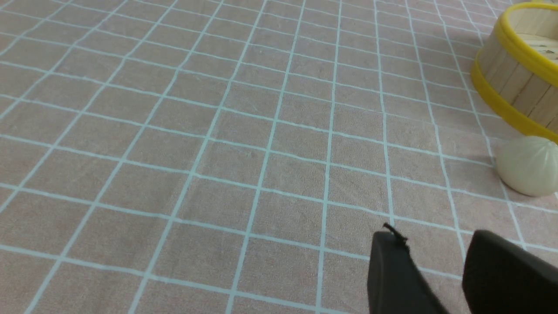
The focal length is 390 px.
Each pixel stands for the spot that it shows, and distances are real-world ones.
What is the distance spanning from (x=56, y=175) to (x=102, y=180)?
2.7 centimetres

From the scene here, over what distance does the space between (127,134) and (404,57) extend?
338mm

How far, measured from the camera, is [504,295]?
3.77 inches

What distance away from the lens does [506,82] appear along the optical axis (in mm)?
384

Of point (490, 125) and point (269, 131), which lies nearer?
point (269, 131)

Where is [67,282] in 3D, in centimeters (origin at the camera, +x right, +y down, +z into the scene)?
(-11.0, 6.2, 20.3)

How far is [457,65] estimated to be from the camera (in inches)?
19.19

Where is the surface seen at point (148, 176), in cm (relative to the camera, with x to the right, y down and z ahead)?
(-8.9, 1.0, 26.4)

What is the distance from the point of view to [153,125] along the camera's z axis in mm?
301

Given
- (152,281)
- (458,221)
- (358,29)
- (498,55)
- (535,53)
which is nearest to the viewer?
(152,281)

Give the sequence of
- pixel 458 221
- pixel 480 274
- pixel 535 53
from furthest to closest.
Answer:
pixel 535 53 → pixel 458 221 → pixel 480 274

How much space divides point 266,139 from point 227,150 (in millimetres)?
36

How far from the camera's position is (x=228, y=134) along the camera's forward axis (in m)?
0.311

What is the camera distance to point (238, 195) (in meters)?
0.267

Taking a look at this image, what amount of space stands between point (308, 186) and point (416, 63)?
270 millimetres

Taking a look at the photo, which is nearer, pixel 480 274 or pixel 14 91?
pixel 480 274

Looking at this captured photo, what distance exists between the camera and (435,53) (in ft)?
1.646

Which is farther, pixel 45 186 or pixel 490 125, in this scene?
pixel 490 125

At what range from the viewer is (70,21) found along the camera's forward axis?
1.263 feet

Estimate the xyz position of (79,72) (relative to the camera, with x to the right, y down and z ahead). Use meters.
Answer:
(-0.169, -0.075, 0.330)

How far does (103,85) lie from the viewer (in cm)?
32.4

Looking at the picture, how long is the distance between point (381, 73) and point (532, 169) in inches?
7.32

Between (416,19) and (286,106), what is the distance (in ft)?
1.092
